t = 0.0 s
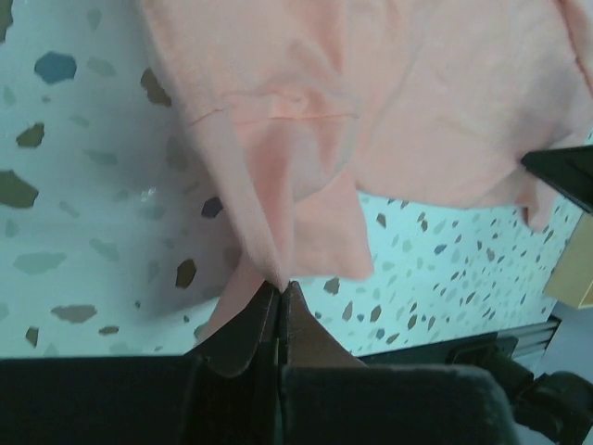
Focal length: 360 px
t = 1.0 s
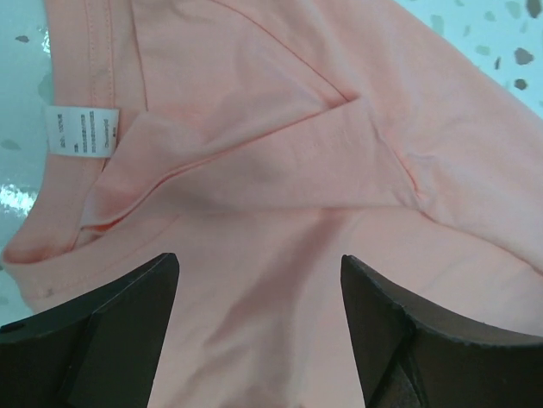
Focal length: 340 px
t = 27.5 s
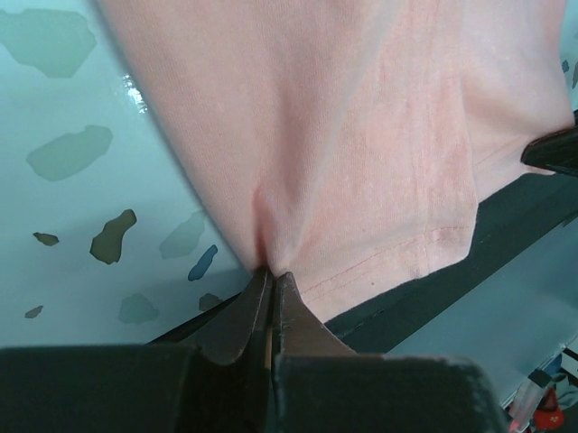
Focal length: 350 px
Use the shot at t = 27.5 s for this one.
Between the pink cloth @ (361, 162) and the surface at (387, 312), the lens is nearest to the pink cloth @ (361, 162).
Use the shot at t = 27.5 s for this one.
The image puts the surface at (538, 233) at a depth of 302 mm.
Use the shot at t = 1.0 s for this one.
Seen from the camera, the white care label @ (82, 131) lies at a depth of 178 mm.
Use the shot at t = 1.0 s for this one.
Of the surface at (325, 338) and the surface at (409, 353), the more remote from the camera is the surface at (325, 338).
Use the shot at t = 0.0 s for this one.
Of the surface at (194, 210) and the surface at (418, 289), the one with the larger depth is the surface at (418, 289).
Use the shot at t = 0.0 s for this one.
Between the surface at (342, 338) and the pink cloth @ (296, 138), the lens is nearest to the pink cloth @ (296, 138).
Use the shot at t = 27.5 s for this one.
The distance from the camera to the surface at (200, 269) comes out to 131 mm.
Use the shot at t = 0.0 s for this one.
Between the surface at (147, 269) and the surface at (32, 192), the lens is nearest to the surface at (32, 192).
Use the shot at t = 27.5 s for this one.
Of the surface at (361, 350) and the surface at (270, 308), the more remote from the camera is the surface at (361, 350).
